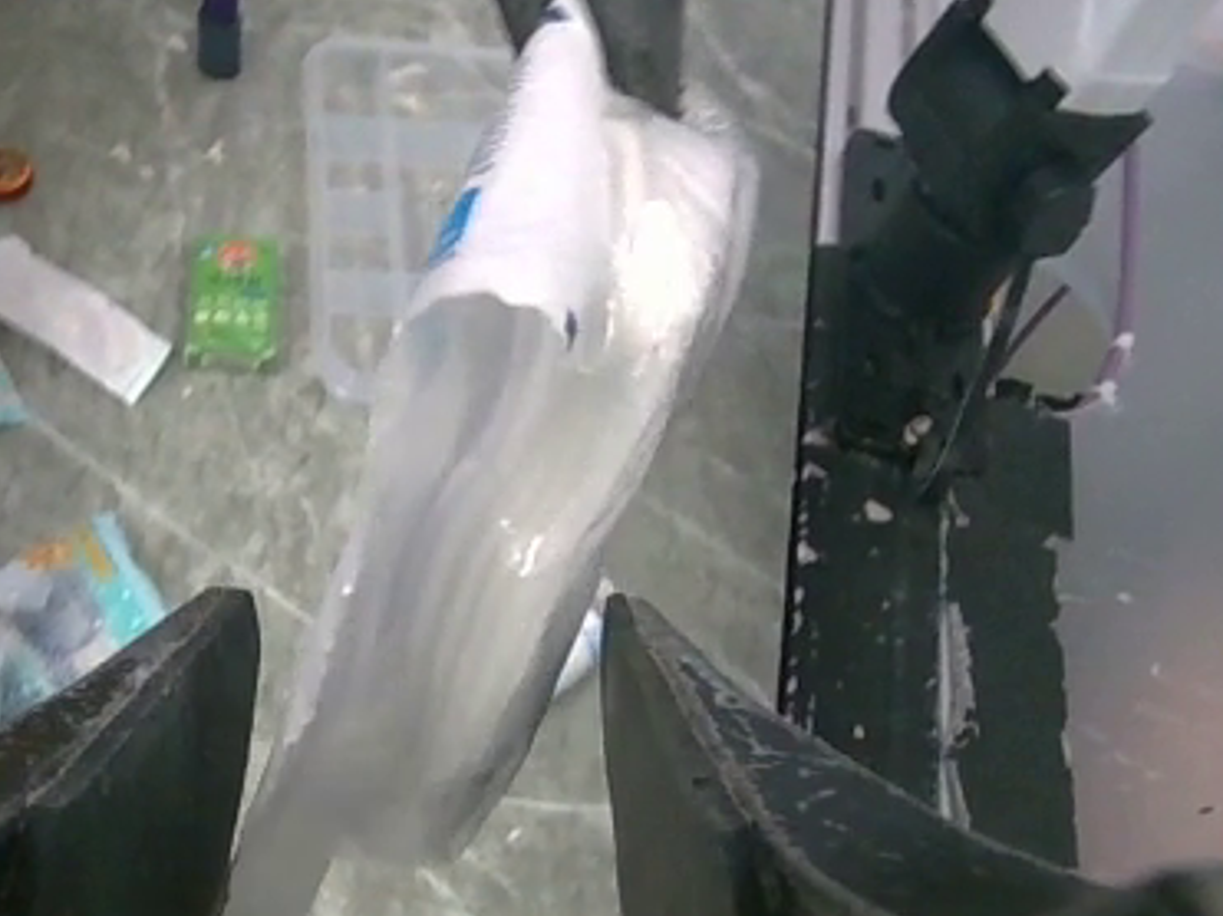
Ignore everything else; how wide is the green box?
Options: 9 millimeters | 18 millimeters | 36 millimeters | 4 millimeters
36 millimeters
